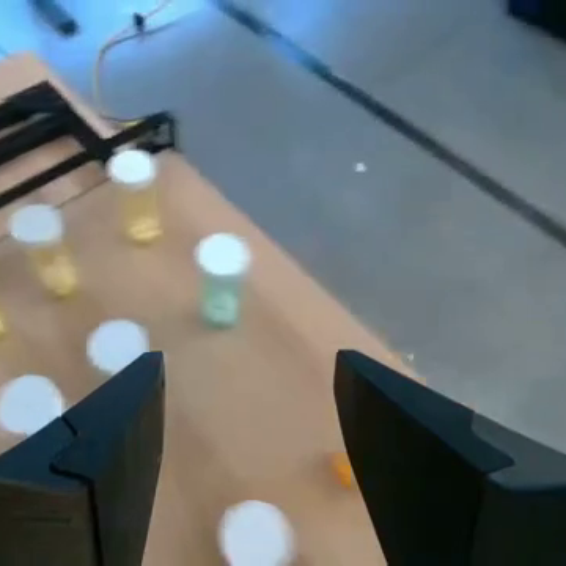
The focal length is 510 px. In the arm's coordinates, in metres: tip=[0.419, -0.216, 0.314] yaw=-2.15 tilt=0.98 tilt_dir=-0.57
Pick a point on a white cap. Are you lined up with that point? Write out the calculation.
White cap: pixel (257, 535)
Where the gripper would land, going straight down: (237, 524)
Error right in the picture ≈ 0.005 m
Error up in the picture ≈ -0.015 m
Picture right, in the arm's axes = (cos(yaw), sin(yaw)) = (cos(-2.15), sin(-2.15)) = (-0.547, -0.837)
Picture up, in the arm's axes = (-sin(yaw), cos(yaw)) = (0.837, -0.547)
Move = error right · picture right + error up · picture up = 0.005 · (-0.547, -0.837) + (-0.015) · (0.837, -0.547) = (-0.015, 0.004) m
Goal = tip + move = (0.419, -0.216) + (-0.015, 0.004) = (0.404, -0.212) m
Distance to move = √((-0.015)² + 0.004²) = 0.016 m
Lined up (within 0.02 m)? 0.016 < 0.02, so yes
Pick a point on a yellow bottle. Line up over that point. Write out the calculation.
Yellow bottle: pixel (36, 220)
Where the gripper would land, going straight down: (237, 524)
Error right in the picture ≈ -0.105 m
Error up in the picture ≈ 0.137 m
Picture right, in the arm's axes = (cos(yaw), sin(yaw)) = (cos(-2.15), sin(-2.15)) = (-0.547, -0.837)
Picture up, in the arm's axes = (-sin(yaw), cos(yaw)) = (0.837, -0.547)
Move = error right · picture right + error up · picture up = -0.105 · (-0.547, -0.837) + 0.137 · (0.837, -0.547) = (0.172, 0.013) m
Goal = tip + move = (0.419, -0.216) + (0.172, 0.013) = (0.591, -0.203) m
Distance to move = √(0.172² + 0.013²) = 0.172 m
Lined up before the move (within 0.02 m)? 0.172 ≥ 0.02, so no
